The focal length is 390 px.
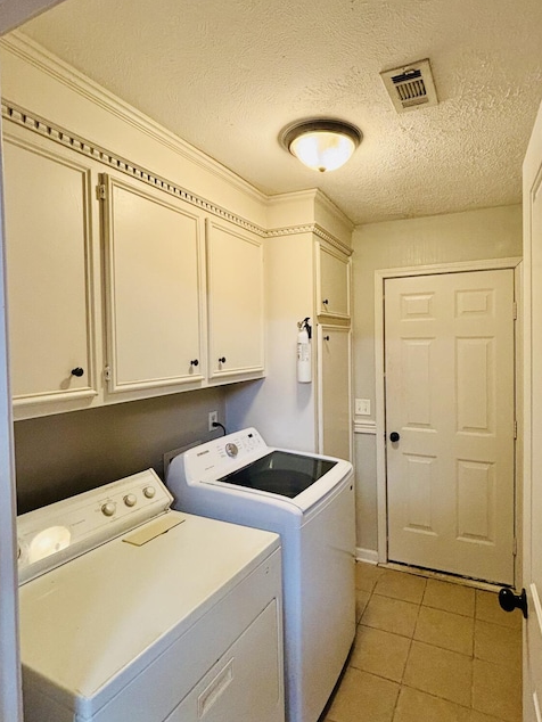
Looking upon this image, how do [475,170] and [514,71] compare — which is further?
[475,170]

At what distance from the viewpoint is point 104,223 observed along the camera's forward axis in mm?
1373

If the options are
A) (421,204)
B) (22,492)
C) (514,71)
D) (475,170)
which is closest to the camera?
(514,71)

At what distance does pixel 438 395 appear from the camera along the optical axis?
2.54m

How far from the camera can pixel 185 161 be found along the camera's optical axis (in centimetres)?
171

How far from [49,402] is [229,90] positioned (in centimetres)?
115

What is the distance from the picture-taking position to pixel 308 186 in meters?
2.10

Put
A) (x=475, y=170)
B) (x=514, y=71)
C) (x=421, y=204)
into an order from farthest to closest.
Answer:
(x=421, y=204), (x=475, y=170), (x=514, y=71)

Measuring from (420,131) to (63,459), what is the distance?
1904mm

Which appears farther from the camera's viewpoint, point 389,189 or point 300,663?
point 389,189

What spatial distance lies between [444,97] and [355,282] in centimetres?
153

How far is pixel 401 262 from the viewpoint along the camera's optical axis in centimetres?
262

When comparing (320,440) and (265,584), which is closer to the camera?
(265,584)

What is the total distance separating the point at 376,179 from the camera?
1982 millimetres

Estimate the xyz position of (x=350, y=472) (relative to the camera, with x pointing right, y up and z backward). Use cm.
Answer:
(41, -55, -194)

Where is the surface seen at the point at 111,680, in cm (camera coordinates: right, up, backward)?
(-32, -66, -86)

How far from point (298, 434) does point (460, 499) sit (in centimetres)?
125

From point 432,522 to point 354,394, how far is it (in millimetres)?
1007

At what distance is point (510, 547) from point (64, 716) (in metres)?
2.50

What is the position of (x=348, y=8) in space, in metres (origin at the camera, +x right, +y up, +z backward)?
(0.20, 0.90, -0.96)

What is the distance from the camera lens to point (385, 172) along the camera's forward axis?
1.90 meters

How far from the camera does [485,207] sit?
7.73 feet

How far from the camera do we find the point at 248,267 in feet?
7.01
